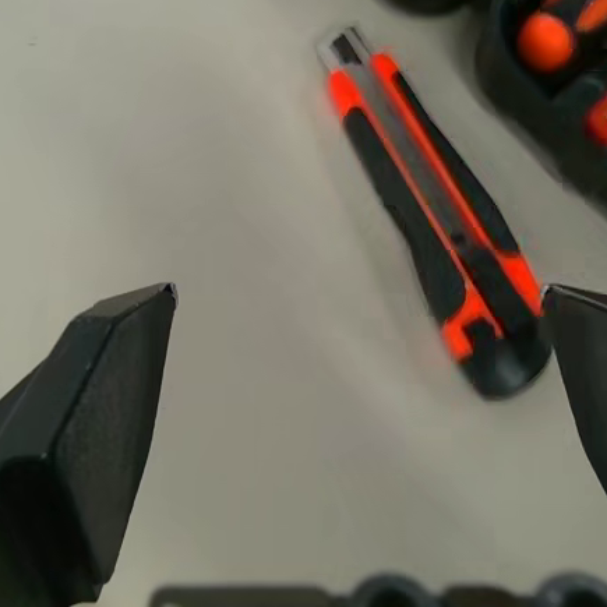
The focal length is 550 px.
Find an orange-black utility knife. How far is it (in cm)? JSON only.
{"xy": [479, 285], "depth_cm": 19.3}
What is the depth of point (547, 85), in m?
0.214
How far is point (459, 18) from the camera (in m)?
0.231
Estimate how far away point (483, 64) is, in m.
0.211
